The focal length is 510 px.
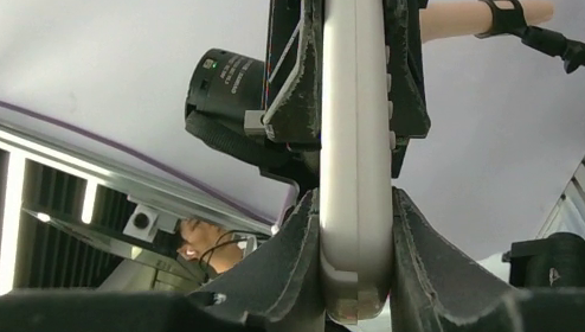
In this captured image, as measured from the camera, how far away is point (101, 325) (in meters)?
0.036

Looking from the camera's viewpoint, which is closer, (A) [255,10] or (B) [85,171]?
(A) [255,10]

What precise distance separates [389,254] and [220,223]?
28.57 inches

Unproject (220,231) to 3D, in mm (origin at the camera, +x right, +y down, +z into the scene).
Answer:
(-109, 103, 836)

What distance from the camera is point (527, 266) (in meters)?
0.411

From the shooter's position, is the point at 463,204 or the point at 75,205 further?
the point at 75,205

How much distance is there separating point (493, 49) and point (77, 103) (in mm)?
610

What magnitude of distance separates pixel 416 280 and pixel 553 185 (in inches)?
27.85

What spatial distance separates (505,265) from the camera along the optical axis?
0.713 metres

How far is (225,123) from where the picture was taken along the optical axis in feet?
1.034

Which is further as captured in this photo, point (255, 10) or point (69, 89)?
point (69, 89)

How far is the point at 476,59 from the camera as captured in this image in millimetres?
641

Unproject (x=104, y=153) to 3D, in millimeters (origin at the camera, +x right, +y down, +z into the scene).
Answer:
(-287, -21, 842)

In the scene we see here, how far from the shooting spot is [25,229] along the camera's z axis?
11.540 feet

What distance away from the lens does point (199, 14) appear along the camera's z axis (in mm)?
706

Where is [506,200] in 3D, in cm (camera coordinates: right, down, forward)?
(31.4, 5.2, 71.8)

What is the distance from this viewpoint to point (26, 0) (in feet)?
2.470

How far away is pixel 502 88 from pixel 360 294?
0.610 m

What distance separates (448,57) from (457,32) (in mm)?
176

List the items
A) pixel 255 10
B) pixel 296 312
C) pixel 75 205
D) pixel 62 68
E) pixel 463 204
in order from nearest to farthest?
pixel 296 312, pixel 255 10, pixel 463 204, pixel 62 68, pixel 75 205

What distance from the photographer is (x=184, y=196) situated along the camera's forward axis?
0.815 meters

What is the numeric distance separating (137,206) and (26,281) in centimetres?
343.9

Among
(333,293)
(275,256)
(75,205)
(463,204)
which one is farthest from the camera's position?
(75,205)
